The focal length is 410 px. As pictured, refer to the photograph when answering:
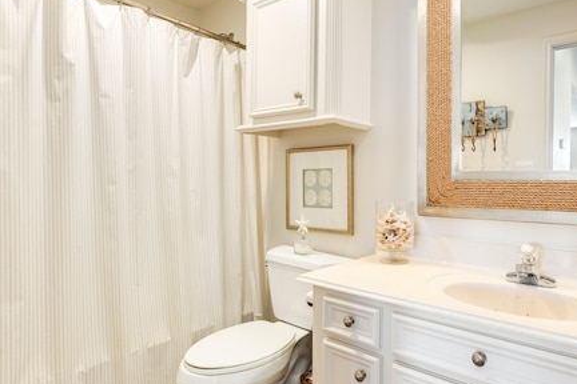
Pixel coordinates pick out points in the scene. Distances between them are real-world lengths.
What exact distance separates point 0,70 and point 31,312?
89 cm

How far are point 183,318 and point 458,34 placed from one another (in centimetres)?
175

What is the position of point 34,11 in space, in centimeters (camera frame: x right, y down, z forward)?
(-94, -68, 164)

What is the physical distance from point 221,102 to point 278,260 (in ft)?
2.93

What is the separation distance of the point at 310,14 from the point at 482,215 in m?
1.03

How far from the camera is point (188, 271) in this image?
81.5 inches

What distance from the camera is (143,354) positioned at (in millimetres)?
1921

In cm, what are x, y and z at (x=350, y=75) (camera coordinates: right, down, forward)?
(26, -49, 166)

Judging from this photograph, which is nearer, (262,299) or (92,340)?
(92,340)

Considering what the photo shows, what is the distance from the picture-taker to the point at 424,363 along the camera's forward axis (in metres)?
1.10

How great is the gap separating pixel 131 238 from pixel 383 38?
55.4 inches

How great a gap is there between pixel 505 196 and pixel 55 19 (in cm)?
184

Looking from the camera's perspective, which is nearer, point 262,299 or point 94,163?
point 94,163

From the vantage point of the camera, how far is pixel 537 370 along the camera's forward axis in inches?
35.8

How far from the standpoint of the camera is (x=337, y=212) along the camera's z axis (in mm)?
1916

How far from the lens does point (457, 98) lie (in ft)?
4.79

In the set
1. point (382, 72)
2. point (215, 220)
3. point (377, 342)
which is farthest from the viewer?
point (215, 220)

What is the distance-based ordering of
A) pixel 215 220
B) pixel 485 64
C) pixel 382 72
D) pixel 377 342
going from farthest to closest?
pixel 215 220 > pixel 382 72 > pixel 485 64 > pixel 377 342

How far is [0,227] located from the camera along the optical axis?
158 centimetres

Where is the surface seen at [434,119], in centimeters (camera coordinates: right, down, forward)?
(57, -28, 151)

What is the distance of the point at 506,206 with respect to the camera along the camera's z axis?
1.35 meters

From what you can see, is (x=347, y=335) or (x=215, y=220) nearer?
(x=347, y=335)

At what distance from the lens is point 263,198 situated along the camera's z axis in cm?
234
